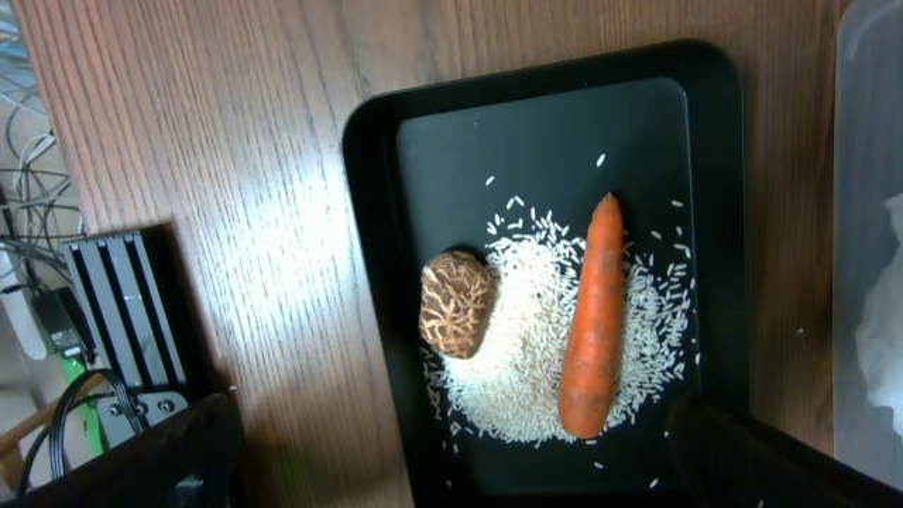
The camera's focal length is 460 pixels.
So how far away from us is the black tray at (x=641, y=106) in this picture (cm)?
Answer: 23.9 cm
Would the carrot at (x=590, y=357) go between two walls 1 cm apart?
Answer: no
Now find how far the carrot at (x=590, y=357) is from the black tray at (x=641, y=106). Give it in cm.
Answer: 13.7 cm
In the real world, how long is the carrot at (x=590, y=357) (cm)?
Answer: 13.3 cm
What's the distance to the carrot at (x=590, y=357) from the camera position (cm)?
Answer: 25.1 cm
